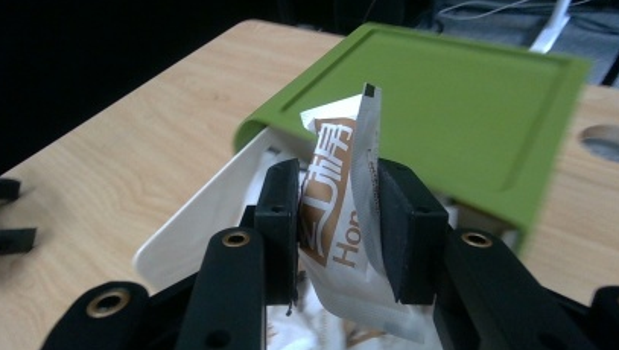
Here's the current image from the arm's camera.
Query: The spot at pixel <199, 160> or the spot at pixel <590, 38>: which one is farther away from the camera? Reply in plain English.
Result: It's the spot at pixel <590, 38>.
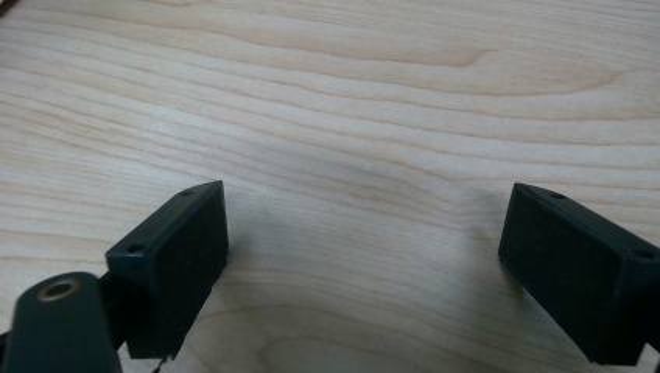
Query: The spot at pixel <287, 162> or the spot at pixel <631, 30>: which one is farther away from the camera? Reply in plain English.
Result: It's the spot at pixel <631, 30>.
